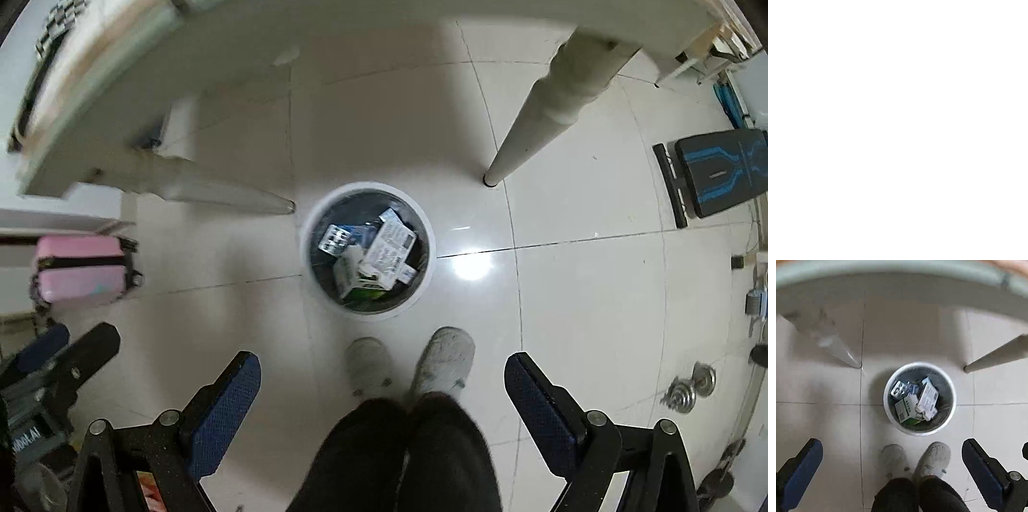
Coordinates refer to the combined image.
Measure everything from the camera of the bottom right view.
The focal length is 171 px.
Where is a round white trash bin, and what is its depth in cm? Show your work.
Position in the image: (951, 407)
Opposite edges: (919, 361), (919, 435)
Size in pixels = 435 - 361 = 74 px
Physical size ≈ 24.4 cm
Depth = focal length * physical size / size in pixels = 171 * 24.4 / 74 = 56.4 cm
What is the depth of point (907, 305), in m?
0.824
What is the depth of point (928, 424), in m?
0.586
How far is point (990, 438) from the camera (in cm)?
78.9
